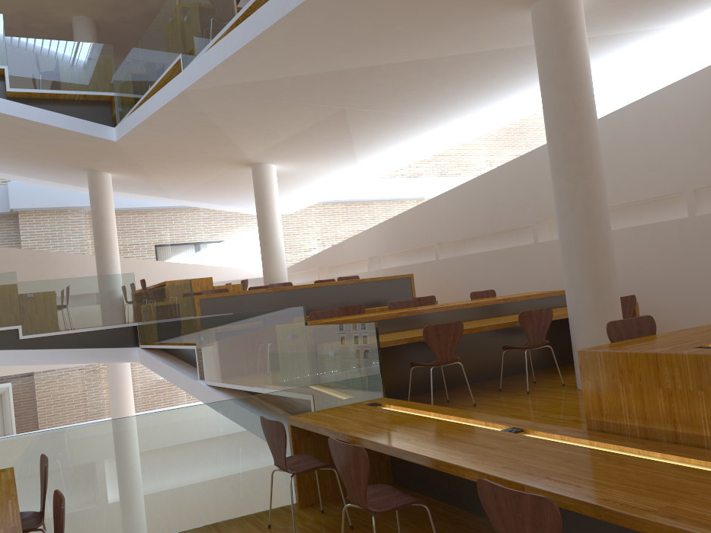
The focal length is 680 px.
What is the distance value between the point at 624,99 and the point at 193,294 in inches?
246

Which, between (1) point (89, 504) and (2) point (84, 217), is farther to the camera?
(2) point (84, 217)

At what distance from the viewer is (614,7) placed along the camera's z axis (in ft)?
19.5

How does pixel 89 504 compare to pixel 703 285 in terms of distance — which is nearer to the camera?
pixel 89 504

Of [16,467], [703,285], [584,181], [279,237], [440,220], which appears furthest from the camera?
[279,237]

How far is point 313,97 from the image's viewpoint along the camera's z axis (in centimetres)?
819

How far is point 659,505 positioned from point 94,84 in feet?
33.8

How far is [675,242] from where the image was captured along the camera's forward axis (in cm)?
681

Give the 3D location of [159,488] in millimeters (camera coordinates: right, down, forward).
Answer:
(-1226, 1391, 4241)

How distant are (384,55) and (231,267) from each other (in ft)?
31.7

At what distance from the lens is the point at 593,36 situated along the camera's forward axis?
6.74 metres

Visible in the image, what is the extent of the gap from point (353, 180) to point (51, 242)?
21.6 ft

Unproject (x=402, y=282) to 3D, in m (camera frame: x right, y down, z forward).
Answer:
(0.68, 0.22, 9.68)

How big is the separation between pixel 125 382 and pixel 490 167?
7.85 metres

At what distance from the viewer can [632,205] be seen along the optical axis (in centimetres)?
750

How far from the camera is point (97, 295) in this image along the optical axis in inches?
400

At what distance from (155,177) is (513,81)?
7.69 meters

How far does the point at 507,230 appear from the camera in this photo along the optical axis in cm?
935

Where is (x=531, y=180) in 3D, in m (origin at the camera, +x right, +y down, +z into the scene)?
(2.23, -1.10, 8.55)

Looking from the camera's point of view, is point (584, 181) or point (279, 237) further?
point (279, 237)

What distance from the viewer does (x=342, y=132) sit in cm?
980

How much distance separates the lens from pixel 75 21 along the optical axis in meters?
12.9

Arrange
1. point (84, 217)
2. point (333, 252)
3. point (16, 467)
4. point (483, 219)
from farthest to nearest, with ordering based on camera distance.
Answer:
point (84, 217), point (333, 252), point (483, 219), point (16, 467)
